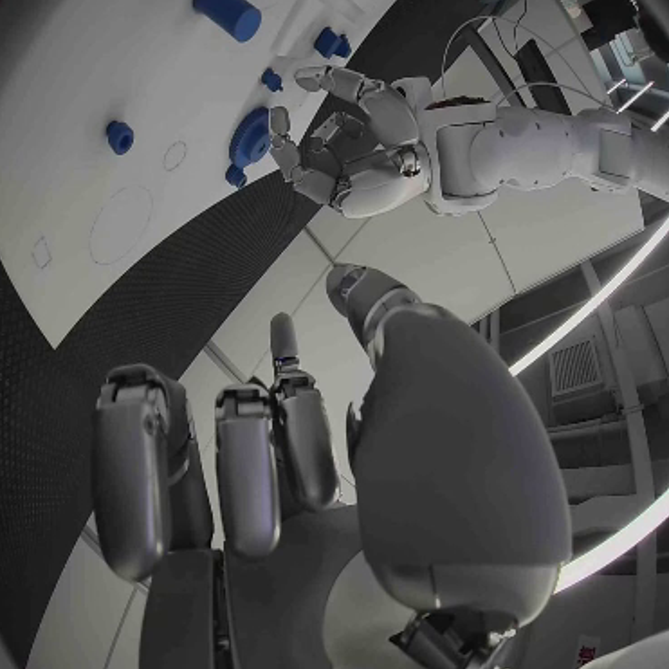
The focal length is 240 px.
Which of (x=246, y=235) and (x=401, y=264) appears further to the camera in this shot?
(x=401, y=264)

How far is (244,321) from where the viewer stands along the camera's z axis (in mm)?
1284

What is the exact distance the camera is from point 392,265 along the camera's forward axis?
125.0 cm

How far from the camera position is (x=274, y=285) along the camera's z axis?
1271 mm

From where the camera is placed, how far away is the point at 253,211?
44.6cm

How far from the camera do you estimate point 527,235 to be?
1025 mm

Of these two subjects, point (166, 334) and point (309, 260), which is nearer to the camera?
point (166, 334)

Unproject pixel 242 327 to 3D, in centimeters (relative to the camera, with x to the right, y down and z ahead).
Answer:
(-50.4, -3.8, 128.9)

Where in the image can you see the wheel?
[253, 136]

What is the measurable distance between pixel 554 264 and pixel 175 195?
1.632 m

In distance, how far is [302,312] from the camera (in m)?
1.248

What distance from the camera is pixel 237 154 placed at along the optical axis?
22.9 cm

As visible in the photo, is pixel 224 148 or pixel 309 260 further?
pixel 309 260

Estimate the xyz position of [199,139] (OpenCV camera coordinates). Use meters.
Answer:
(-0.122, -0.143, 0.178)

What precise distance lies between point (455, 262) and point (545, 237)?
0.553 meters

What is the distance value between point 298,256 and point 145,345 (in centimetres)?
91.4

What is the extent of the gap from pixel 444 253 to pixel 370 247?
1.291 feet

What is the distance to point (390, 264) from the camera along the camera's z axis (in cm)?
125.1
